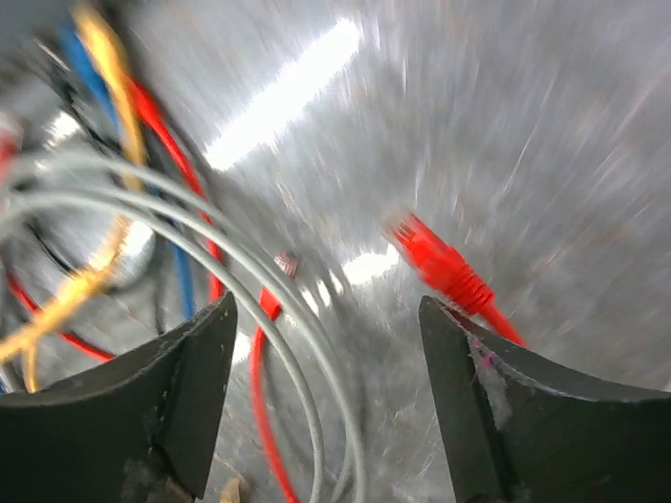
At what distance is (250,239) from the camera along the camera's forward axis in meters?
0.236

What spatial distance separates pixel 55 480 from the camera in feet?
0.185

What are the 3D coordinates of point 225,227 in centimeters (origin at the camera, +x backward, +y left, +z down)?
(-23.4, 6.1, -1.4)

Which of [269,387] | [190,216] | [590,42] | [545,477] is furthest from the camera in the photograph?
[269,387]

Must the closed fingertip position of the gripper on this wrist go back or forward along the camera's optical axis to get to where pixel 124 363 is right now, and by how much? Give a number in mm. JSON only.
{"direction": "back", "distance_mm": 61}

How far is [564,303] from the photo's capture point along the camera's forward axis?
0.194 metres

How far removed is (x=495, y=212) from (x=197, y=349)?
5.84 inches

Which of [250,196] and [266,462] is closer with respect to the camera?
[250,196]

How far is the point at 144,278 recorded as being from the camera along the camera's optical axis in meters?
0.270

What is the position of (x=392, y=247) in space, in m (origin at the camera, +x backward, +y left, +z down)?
(-0.213, -0.031, -0.002)

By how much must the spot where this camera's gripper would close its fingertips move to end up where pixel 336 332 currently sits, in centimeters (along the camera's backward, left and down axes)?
(-8.8, -0.3, 2.5)

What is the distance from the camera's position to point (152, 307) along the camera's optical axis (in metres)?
0.274

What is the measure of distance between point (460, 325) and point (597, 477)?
0.187 ft

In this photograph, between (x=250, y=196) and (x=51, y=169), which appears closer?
(x=250, y=196)

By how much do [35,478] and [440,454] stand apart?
0.227 metres

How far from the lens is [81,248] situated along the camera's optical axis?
28.0 centimetres

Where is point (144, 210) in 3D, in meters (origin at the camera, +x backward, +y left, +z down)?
(-0.230, 0.107, -0.024)

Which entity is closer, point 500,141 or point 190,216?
point 500,141

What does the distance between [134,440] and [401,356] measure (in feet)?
0.570

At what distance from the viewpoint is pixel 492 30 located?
174 millimetres

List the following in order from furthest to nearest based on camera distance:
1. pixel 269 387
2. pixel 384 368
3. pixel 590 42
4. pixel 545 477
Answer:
pixel 269 387 → pixel 384 368 → pixel 590 42 → pixel 545 477

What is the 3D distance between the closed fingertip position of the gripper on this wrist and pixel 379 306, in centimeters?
8.0

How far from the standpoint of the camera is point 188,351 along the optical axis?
99mm

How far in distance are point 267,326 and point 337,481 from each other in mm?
123

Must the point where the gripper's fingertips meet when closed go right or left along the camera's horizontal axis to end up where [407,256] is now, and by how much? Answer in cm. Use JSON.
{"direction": "right", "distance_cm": 4.0}

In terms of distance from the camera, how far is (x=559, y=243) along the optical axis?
0.188 m

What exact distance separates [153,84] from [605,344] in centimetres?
27.2
